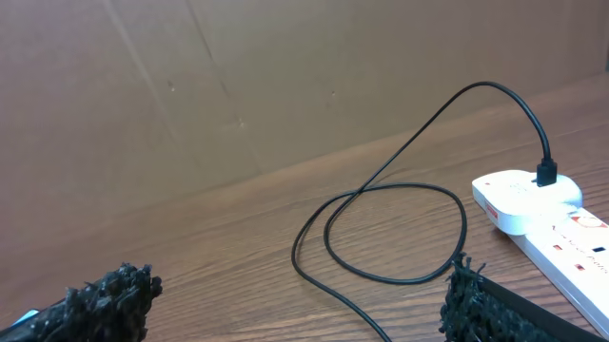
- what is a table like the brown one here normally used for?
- it's normally used as a flat surface to put things on or work at.
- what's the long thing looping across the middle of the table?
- it's a thin black cable.
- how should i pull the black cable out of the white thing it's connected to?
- grip it by the stiff plug end and pull that straight out, rather than tugging on the cord.
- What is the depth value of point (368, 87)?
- Measured from the camera, point (368, 87) is 23 inches away.
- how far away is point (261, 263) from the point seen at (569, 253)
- The direct distance between the point seen at (569, 253) and point (261, 263) works out to 13 inches.
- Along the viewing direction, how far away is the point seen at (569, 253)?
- The distance between the lens and the point seen at (569, 253) is 10 inches.
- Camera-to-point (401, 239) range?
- The picture puts point (401, 239) at a depth of 14 inches.
